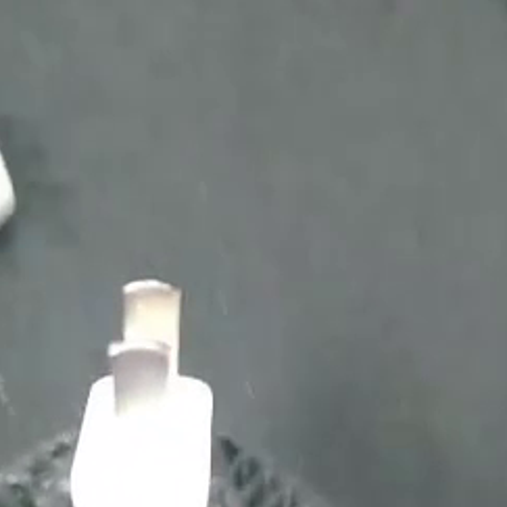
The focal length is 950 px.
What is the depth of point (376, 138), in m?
0.188
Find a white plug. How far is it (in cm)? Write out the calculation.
Pixel: (140, 472)
Opposite edges: (71, 480), (206, 487)
Span in the image = sqrt((206 - 71)^2 + (487 - 480)^2) = 135 px
Physical span: about 1.6 cm
Distance from the camera = focal length * physical span / span in the image = 950 * 1.6 / 135 = 11.3 cm
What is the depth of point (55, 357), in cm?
18.0
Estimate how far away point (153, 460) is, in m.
0.112
